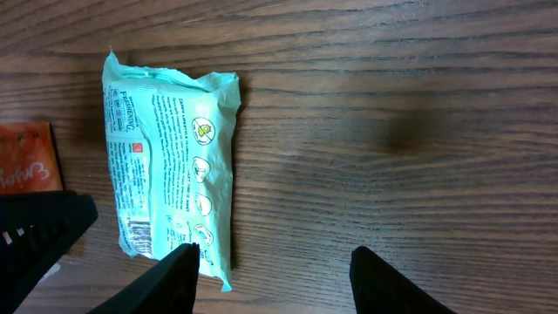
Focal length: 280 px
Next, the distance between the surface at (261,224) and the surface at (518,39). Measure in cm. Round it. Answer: 14 centimeters
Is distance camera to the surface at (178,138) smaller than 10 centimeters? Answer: no
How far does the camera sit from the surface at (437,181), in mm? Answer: 127 millimeters
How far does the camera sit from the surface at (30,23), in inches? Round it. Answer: 7 inches
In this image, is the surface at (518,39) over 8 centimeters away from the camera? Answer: yes
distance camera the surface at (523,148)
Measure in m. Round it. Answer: 0.11 meters
